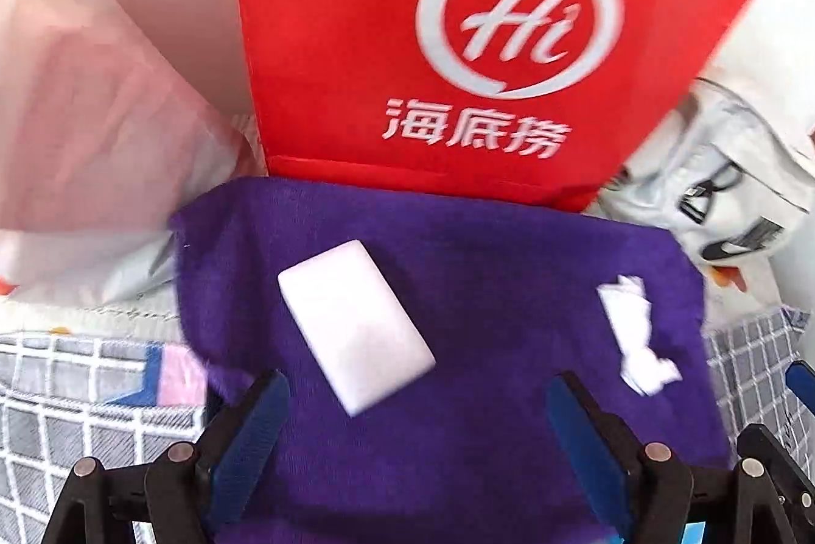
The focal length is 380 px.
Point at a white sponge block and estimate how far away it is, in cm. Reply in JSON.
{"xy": [369, 350], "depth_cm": 17.8}
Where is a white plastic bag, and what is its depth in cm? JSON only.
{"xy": [139, 149], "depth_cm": 12.6}
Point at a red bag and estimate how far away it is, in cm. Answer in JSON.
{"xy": [480, 23], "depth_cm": 12.2}
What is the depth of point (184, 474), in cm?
5.9
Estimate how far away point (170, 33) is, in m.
0.165
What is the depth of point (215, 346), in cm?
15.8
